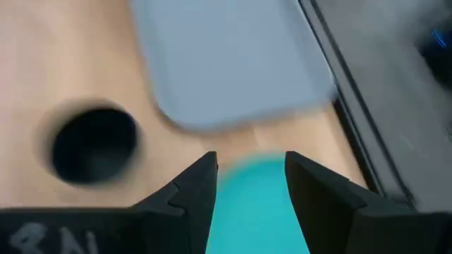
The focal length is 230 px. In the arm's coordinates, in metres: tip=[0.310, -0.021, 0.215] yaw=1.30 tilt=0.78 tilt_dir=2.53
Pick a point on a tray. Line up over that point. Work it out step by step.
Tray: pixel (226, 63)
Spot straight below the gripper: (179, 197)
Offset right in the image ≈ 0.066 m
Offset up in the image ≈ 0.236 m
Image right, in the arm's axes = (cos(yaw), sin(yaw)) = (cos(1.30), sin(1.30)) = (0.267, 0.964)
Image up, in the arm's axes = (-sin(yaw), cos(yaw)) = (-0.964, 0.267)
Move = offset right × image right + offset up × image up = 0.066 × (0.267, 0.964) + 0.236 × (-0.964, 0.267) = (-0.210, 0.127) m
Goal = tip + move = (0.310, -0.021) + (-0.210, 0.127) = (0.100, 0.106) m
Distance to move = √((-0.210)² + 0.127²) = 0.245 m
Lined up before the move (within 0.02 m)? 0.245 ≥ 0.02, so no
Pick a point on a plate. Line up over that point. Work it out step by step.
Plate: pixel (255, 207)
Spot straight below the gripper: (179, 197)
Offset right in the image ≈ 0.113 m
Offset up in the image ≈ -0.011 m
Image right, in the arm's axes = (cos(yaw), sin(yaw)) = (cos(1.30), sin(1.30)) = (0.267, 0.964)
Image up, in the arm's axes = (-sin(yaw), cos(yaw)) = (-0.964, 0.267)
Move = offset right × image right + offset up × image up = 0.113 × (0.267, 0.964) + (-0.011) × (-0.964, 0.267) = (0.041, 0.106) m
Goal = tip + move = (0.310, -0.021) + (0.041, 0.106) = (0.351, 0.085) m
Distance to move = √(0.041² + 0.106²) = 0.114 m
Lined up before the move (within 0.02 m)? 0.114 ≥ 0.02, so no
